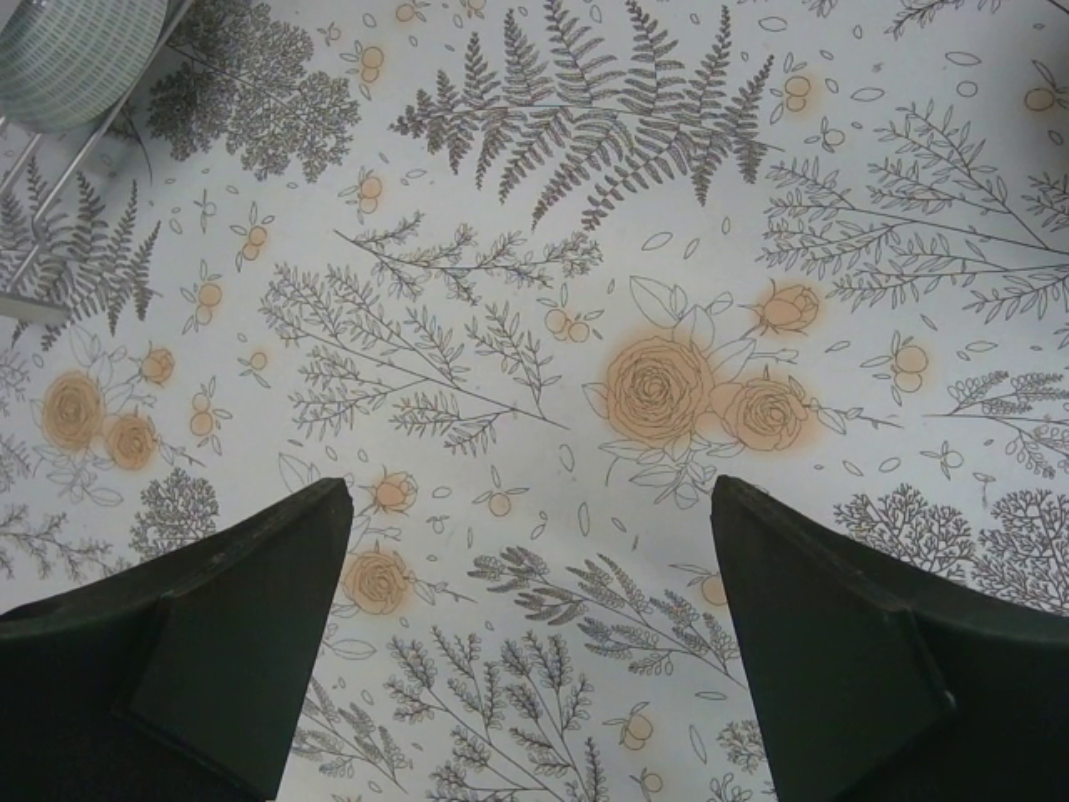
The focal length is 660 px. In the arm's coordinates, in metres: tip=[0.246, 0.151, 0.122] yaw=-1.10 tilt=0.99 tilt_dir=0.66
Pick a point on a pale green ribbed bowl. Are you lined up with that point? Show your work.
Pale green ribbed bowl: at (72, 54)
Going straight down, the gripper lands at: (609, 484)
Gap right in the image ≈ -0.206 m
Gap up in the image ≈ 0.171 m
Image right, in the arm's axes = (cos(yaw), sin(yaw)) = (cos(-1.10), sin(-1.10)) = (0.454, -0.891)
Image up, in the arm's axes = (-sin(yaw), cos(yaw)) = (0.891, 0.454)
Move = gap right * image right + gap up * image up = -0.206 * (0.454, -0.891) + 0.171 * (0.891, 0.454) = (0.059, 0.261) m
Goal = tip + move = (0.246, 0.151) + (0.059, 0.261) = (0.305, 0.412) m
Distance to move = sqrt(0.059^2 + 0.261^2) = 0.268 m
Lined up (within 0.02 m)? 0.268 >= 0.02, so no
